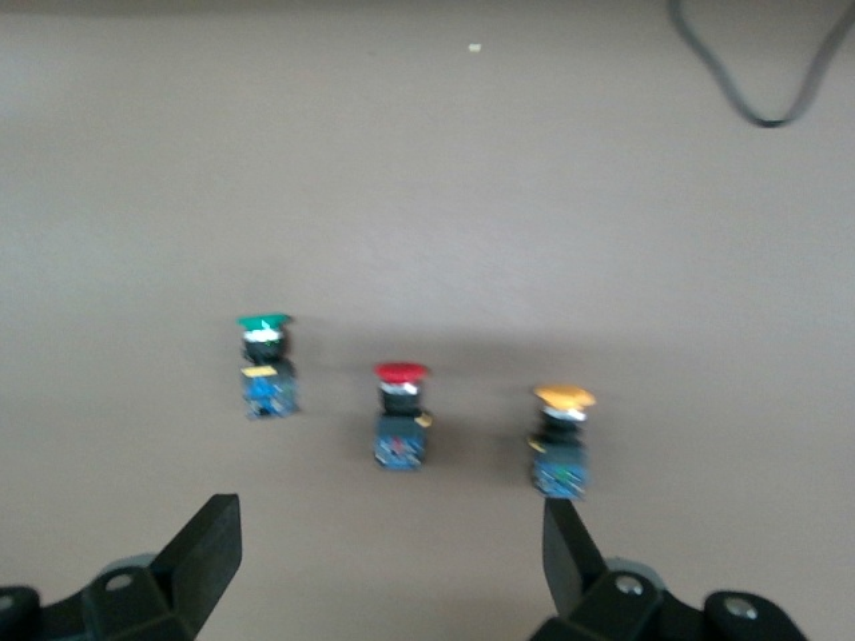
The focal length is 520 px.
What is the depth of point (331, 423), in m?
0.422
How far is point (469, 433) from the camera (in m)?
0.414
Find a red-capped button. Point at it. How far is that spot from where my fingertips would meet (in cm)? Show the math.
Where the fingertips would meet: pixel (396, 510), depth: about 16.4 cm
Red-capped button: pixel (393, 373), depth: about 38.8 cm
Ahead = object depth - fingertip depth = 38.8 - 16.4 = 22.4 cm
Right of the fingertips: about -1.7 cm
Down from the fingertips: about -2.2 cm
Distance = sqrt(ahead^2 + right^2 + down^2) = sqrt(22.4^2 + (-1.7)^2 + (-2.2)^2) = 22.6 cm
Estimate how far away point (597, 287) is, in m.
0.401
